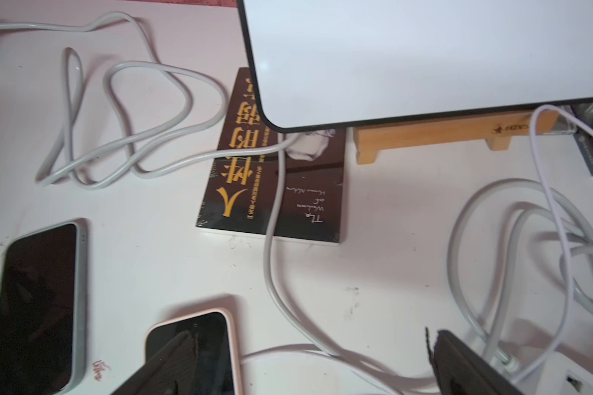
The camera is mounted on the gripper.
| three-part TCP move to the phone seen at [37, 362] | 24 centimetres left, 13 centimetres down and 7 centimetres forward. |
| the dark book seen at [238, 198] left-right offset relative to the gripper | 8 centimetres left. |
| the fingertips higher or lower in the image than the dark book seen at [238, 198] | Lower. |
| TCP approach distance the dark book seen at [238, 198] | 18 centimetres. |
